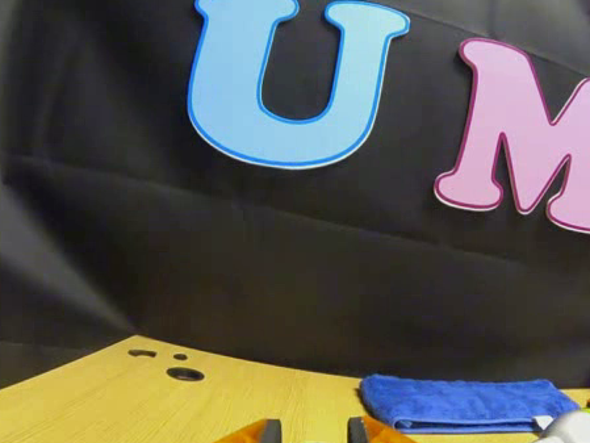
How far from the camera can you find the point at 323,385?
592 mm

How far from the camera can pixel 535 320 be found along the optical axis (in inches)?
23.75

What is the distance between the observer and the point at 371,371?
0.631 meters

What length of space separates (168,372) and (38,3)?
731 millimetres

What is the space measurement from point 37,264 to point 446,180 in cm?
65.5

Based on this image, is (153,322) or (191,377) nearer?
(191,377)

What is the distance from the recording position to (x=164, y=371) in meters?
0.540

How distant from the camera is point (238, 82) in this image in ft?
1.920

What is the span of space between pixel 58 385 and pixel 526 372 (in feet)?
2.375

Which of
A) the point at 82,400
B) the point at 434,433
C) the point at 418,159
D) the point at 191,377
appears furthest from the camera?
the point at 418,159

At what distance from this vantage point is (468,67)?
1.943 feet

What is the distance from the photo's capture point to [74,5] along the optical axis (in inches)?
22.00

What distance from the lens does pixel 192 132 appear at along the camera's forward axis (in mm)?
594

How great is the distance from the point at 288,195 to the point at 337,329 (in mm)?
245

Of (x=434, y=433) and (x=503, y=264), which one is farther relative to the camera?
(x=503, y=264)

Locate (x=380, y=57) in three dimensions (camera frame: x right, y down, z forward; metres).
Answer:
(0.128, -0.286, 0.590)

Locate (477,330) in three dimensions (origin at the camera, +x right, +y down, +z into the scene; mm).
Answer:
(293, 199, 611)
